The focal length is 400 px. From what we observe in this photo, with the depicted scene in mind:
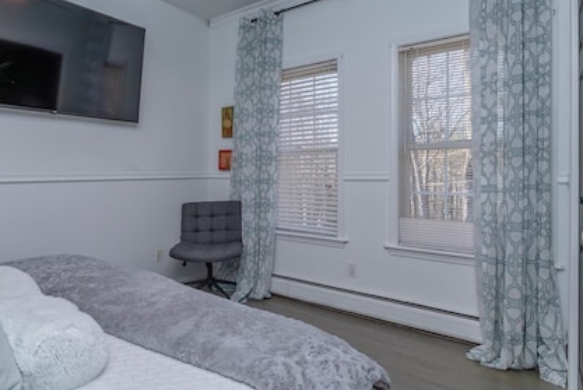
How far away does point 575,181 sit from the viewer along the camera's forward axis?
217cm

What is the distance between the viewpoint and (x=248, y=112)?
376 centimetres

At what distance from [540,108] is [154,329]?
244 cm

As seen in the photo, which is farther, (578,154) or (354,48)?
(354,48)

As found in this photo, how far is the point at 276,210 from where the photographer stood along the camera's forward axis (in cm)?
372

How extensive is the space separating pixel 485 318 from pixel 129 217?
282 cm

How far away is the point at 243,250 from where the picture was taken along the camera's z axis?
3.73m

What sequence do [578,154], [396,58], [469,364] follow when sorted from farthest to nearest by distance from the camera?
[396,58]
[469,364]
[578,154]

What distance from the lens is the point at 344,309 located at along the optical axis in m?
3.37

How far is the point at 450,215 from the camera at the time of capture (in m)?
2.97

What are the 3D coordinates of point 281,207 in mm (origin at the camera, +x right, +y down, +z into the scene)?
(-108, 111, 3809)

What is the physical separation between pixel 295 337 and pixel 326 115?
93.8 inches

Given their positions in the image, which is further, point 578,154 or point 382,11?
point 382,11

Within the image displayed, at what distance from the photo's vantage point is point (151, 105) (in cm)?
360

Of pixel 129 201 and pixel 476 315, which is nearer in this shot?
pixel 476 315

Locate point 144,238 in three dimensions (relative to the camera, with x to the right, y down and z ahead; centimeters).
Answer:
(-136, 39, 357)

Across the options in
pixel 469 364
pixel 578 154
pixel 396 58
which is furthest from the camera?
pixel 396 58

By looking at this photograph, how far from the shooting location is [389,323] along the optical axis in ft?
10.3

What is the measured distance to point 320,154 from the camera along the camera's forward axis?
3.55m

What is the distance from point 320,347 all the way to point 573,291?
1.50 meters

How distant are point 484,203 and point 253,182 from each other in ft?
6.36

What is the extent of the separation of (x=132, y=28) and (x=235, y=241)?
2.10 metres

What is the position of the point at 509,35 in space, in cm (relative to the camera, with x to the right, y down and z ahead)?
(133, -99, 250)
